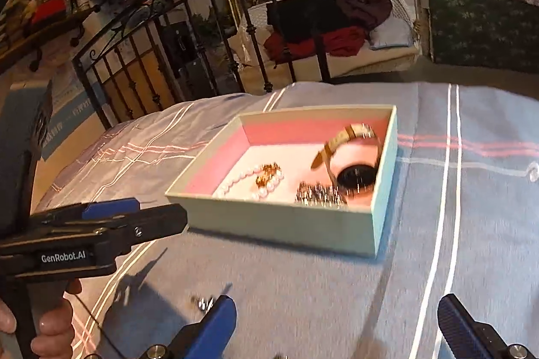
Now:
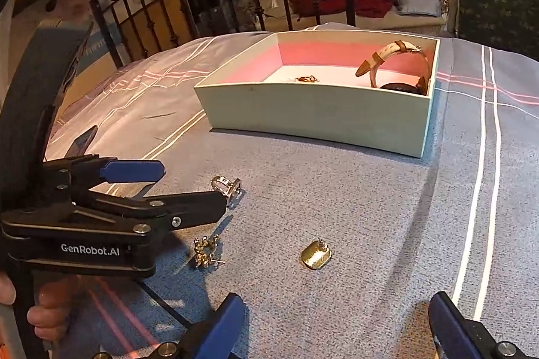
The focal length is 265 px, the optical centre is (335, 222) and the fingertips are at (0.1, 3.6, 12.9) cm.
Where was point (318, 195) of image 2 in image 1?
[280, 310]
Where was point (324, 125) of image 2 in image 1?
[283, 234]
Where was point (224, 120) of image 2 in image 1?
[197, 224]
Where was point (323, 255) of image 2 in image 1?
out of view
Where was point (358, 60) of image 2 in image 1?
[318, 138]
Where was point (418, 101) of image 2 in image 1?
[362, 216]
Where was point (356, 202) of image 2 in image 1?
[313, 316]
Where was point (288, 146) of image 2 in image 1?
[254, 254]
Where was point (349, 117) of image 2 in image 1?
[302, 230]
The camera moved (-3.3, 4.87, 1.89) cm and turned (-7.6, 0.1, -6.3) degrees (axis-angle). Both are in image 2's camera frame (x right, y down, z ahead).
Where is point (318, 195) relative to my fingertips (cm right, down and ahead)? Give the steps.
In image 1: (280, 310)
Lens distortion: small
Corrected for the turn = (280, 310) rotated by (7.6, -0.1, 6.3) degrees = (274, 266)
Disparity in y = 266 − 195 = 71 px
Pixels from centre = 266 − 222 = 44 px
Depth = (focal length × move down − pixels from centre × move ahead) / disparity = (265 × 4.87 − 44 × 1.89) / 71 = (1290.55 − 83.16) / 71 = 1207.39 / 71 = 17.0 cm
Right of the camera = (x − centre x) × depth / focal length = (318 − 335) × 17.0 / 265 = -1.1 cm
Down from the camera = (y − centre y) × depth / focal length = (195 − 222) × 17.0 / 265 = -1.7 cm
Offset = (right, down, depth) − fingertips = (-1.1, -1.7, 17.0) − (0.1, 3.6, 12.9) = (-1.2, -5.3, 4.1) cm
Would closing now pinch that exact spot? no
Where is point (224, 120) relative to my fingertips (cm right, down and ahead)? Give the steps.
In image 1: (197, 224)
Lens distortion: too large to triangulate
Depth ≈ 21.4 cm
Right of the camera ≈ -10.1 cm
Down from the camera ≈ -9.3 cm
Offset = (right, down, depth) − fingertips = (-10.1, -9.3, 21.4) − (0.1, 3.6, 12.9) = (-10.2, -12.9, 8.5) cm
Would closing now pinch that exact spot? no
